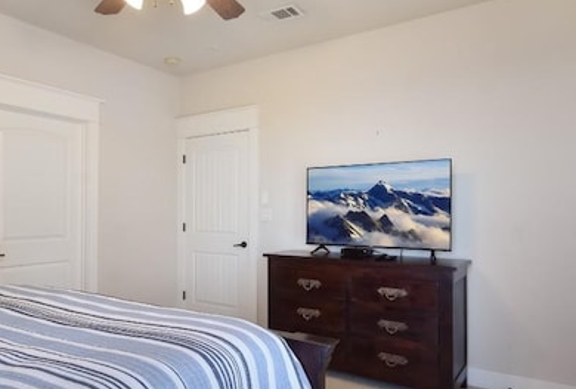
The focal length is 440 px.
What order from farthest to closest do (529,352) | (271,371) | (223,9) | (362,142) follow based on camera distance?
(362,142)
(529,352)
(223,9)
(271,371)

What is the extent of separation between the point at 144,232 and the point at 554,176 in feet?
10.6

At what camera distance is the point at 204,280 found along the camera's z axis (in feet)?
13.9

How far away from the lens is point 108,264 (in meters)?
3.65

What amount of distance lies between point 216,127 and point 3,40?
186 cm

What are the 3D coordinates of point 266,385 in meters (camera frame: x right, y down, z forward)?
(-0.07, 0.56, 1.30)

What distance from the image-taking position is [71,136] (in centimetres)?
346

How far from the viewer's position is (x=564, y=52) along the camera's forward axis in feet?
9.48

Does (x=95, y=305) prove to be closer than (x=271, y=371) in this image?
No

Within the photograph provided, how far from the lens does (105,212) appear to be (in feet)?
12.0

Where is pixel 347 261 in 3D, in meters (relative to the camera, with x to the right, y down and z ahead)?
(0.39, 0.45, 3.01)

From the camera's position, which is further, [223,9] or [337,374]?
[337,374]

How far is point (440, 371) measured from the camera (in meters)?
2.72

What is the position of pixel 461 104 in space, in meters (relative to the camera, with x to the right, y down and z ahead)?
(1.17, -0.62, 3.17)

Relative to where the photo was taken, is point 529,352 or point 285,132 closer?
point 529,352

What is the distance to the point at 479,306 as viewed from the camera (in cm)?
309

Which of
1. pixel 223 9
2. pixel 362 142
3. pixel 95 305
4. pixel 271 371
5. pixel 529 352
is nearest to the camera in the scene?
pixel 271 371

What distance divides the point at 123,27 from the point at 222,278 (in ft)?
7.65

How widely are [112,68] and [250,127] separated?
4.32ft

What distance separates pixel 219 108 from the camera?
13.8 ft

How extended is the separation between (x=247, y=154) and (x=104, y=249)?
151 centimetres

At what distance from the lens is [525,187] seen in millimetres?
2967

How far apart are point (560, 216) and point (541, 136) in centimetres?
51
